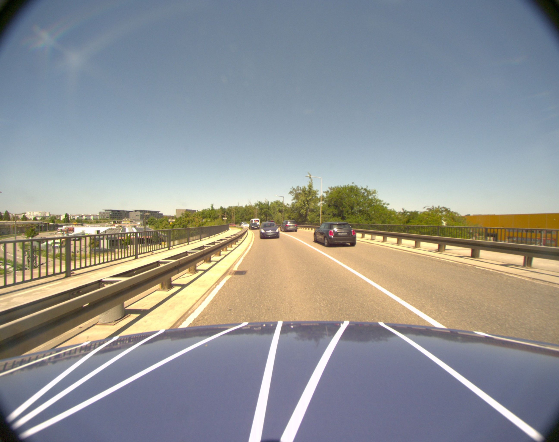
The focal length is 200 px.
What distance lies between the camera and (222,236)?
63.5 ft

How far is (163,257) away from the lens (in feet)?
26.9

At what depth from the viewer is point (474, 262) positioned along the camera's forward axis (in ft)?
21.8

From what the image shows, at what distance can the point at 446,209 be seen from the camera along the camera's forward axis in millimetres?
37347

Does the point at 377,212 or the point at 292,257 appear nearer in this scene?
the point at 292,257

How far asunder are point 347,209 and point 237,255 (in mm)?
26534

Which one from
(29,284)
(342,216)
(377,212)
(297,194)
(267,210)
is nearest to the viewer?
(29,284)

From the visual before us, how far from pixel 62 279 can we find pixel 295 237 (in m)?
14.9

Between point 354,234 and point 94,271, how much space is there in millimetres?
10006

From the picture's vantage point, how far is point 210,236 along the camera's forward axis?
16723mm

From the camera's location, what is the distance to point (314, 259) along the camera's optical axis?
815cm

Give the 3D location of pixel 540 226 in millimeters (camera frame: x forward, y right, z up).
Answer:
(76583, 101599, -1475)

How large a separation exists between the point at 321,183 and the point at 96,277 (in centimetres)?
3034

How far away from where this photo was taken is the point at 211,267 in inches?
266

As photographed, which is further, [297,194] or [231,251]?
[297,194]

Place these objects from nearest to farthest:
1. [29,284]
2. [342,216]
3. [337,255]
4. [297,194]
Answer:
[29,284] < [337,255] < [342,216] < [297,194]

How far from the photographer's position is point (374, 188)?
34.6 m

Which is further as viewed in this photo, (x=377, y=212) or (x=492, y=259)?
(x=377, y=212)

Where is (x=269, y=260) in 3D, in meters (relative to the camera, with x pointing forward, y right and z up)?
(8.41, -0.47, -1.59)

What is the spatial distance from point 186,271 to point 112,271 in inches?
132

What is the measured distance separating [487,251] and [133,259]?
40.9 feet

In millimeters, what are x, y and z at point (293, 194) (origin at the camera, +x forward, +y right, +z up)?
(49845, 3244, 7337)

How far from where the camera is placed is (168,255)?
8.85m
